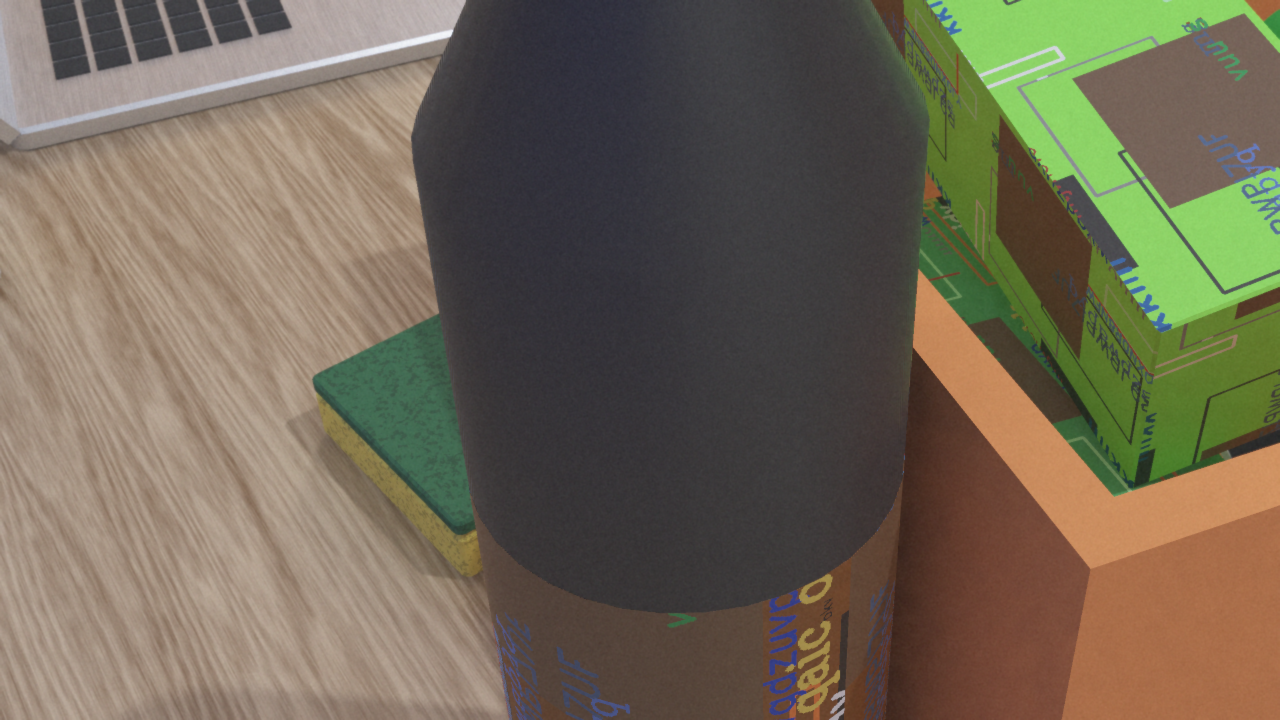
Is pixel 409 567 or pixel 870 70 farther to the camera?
pixel 409 567

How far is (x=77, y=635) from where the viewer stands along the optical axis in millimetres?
496

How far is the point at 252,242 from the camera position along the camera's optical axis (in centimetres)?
65.2

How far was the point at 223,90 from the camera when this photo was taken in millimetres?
729

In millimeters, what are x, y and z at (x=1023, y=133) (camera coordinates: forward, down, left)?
(396, -56, -95)

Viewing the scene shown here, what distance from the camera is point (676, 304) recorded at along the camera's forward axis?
243 millimetres

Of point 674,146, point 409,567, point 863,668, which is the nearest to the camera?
point 674,146

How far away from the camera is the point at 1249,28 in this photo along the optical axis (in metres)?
0.404

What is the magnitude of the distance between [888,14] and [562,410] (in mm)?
245

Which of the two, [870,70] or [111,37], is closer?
[870,70]

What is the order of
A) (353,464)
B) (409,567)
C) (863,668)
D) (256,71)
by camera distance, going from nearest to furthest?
(863,668), (409,567), (353,464), (256,71)

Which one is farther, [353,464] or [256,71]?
[256,71]

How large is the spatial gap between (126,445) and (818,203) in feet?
1.267

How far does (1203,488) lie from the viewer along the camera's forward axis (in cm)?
28.5

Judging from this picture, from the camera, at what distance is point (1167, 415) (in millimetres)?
390

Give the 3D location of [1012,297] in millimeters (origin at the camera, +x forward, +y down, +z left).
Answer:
(451, -18, -105)

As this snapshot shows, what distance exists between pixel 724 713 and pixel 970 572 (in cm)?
5.8

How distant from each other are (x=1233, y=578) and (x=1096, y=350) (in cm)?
11.9

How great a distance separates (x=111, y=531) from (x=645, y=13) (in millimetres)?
364

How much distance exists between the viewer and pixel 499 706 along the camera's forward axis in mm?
467

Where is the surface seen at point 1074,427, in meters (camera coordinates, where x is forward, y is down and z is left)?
(0.435, 0.018, -0.118)

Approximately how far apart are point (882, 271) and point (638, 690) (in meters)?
0.099

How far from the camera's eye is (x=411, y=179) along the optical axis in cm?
68.1
